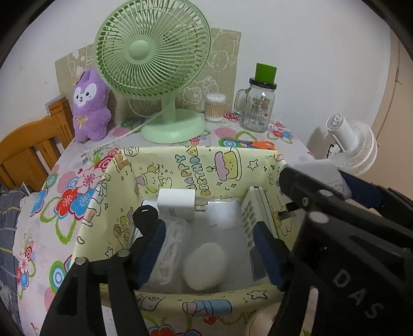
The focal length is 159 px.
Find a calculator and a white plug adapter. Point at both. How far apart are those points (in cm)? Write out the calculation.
Calculator: at (254, 212), depth: about 17.5 cm
White plug adapter: at (178, 204), depth: about 18.1 cm
Difference in the image plane: about 8.8 cm
Depth difference = 18.1 - 17.5 = 0.6 cm
Straight-line distance = sqrt(difference in the image plane^2 + depth difference^2) = sqrt(8.8^2 + 0.6^2) = 8.8 cm
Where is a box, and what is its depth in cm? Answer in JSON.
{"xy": [258, 157], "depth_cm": 17.8}
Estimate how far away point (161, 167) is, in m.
0.179
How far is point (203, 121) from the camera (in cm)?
40.2
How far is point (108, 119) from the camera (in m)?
0.349
